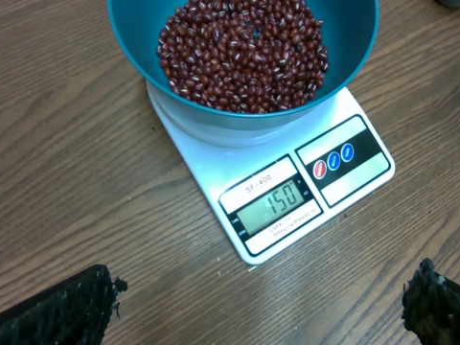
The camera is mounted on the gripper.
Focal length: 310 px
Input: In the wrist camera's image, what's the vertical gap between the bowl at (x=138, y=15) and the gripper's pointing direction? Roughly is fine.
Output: It's 76 millimeters up.
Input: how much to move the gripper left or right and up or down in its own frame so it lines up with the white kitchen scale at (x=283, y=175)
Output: Go 14 millimeters right and 39 millimeters down.
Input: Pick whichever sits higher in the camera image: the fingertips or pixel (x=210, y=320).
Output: The fingertips are higher in the camera image.
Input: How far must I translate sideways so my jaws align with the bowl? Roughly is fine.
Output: About 86 millimeters left.
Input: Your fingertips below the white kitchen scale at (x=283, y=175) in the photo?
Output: Yes.
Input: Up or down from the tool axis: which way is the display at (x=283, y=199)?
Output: The gripper should go down.
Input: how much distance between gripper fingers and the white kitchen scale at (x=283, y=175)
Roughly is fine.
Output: Around 159 millimeters to the white kitchen scale.
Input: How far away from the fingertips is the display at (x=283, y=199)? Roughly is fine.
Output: approx 154 millimeters
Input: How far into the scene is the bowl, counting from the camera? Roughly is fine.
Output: It's 209 millimeters away.
